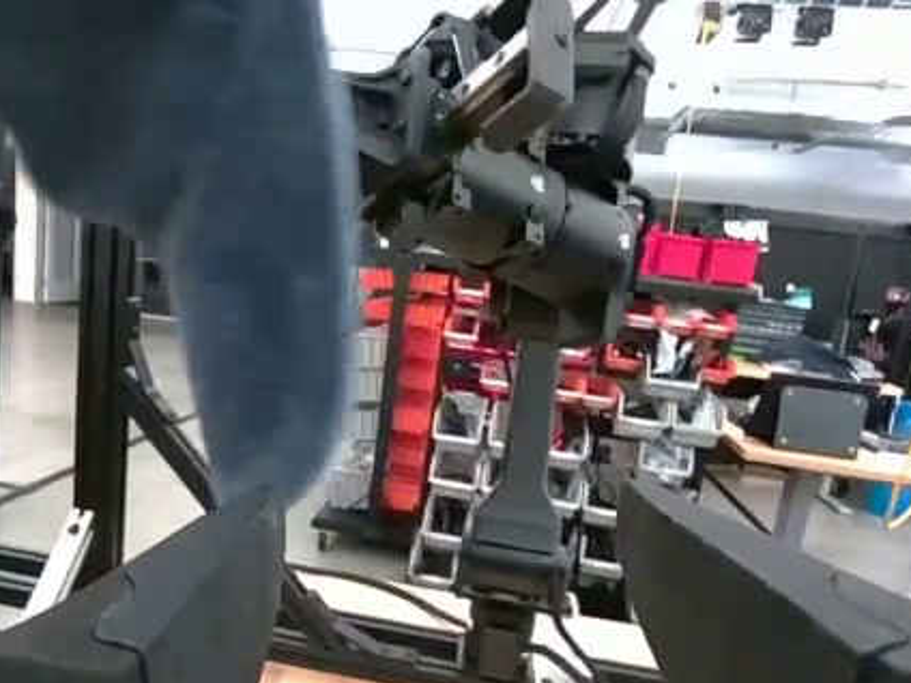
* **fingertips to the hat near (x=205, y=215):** 4.9 cm to the left, then 3.8 cm up, then 5.9 cm forward
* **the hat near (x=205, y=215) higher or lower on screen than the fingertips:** higher
